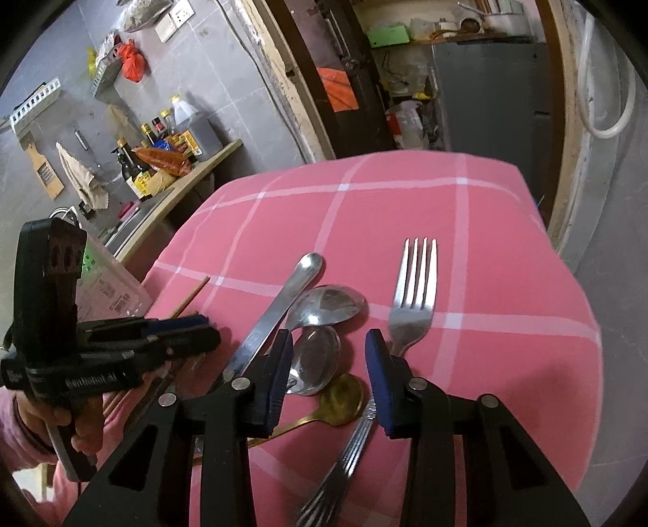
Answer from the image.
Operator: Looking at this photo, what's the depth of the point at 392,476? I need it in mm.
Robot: Somewhere near 75mm.
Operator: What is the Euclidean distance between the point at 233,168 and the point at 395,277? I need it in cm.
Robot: It's about 82cm.
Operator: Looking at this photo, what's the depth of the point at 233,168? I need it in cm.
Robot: Maybe 78cm.
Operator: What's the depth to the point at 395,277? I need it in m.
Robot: Close to 0.14m.
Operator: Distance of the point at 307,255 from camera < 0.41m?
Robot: Yes
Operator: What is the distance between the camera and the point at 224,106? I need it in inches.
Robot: About 23in from the camera.
